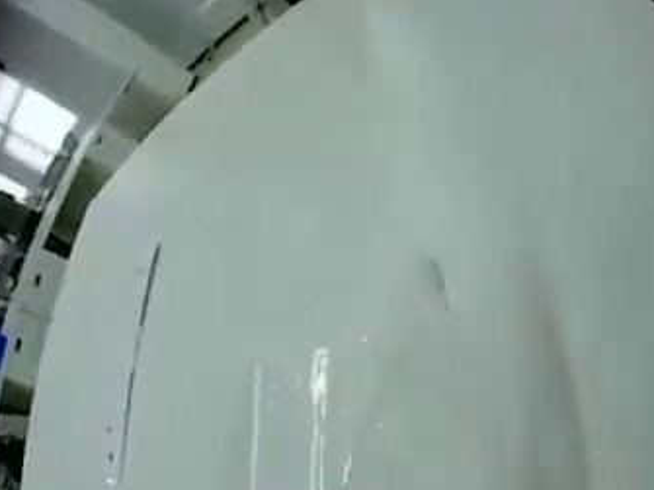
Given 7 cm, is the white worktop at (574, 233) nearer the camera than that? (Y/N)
N
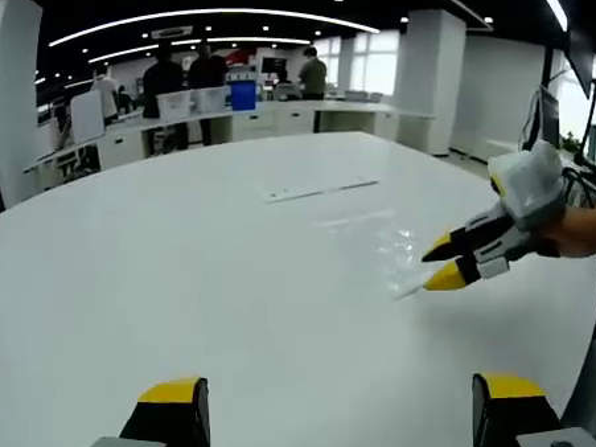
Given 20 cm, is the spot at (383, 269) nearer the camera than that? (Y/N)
N
